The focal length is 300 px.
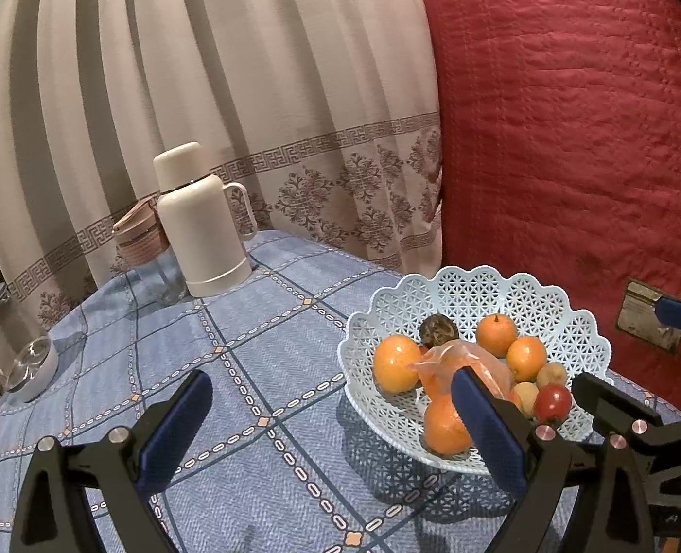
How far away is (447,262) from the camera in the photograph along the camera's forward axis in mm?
1141

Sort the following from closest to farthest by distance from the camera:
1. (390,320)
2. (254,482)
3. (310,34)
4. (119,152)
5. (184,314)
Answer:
1. (254,482)
2. (390,320)
3. (184,314)
4. (119,152)
5. (310,34)

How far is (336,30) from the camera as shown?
629 millimetres

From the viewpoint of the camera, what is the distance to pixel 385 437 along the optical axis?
0.140m

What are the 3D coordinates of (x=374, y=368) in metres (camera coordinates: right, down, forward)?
(0.026, 0.068, 0.214)

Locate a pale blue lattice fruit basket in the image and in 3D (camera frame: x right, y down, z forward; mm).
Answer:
(572, 315), at (206, 32, 205)

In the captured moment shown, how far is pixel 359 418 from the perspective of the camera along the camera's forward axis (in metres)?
0.219

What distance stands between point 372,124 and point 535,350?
780 millimetres

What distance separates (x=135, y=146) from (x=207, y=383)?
2.002ft

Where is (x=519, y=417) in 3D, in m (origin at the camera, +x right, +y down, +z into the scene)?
(0.055, 0.043, 0.073)

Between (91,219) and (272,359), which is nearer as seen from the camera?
(272,359)

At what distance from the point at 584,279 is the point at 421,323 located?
792mm

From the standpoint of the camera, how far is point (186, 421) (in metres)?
0.081

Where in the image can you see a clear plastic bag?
(460, 358)

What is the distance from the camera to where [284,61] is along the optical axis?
0.606 meters

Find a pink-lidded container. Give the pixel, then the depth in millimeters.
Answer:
(138, 236), 388 millimeters

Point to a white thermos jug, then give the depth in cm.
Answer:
(201,227), 41.8 cm

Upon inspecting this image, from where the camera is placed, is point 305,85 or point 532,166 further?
point 532,166

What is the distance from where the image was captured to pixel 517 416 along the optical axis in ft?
0.240

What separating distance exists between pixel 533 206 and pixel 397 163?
46.2 cm

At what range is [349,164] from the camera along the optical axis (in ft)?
2.560
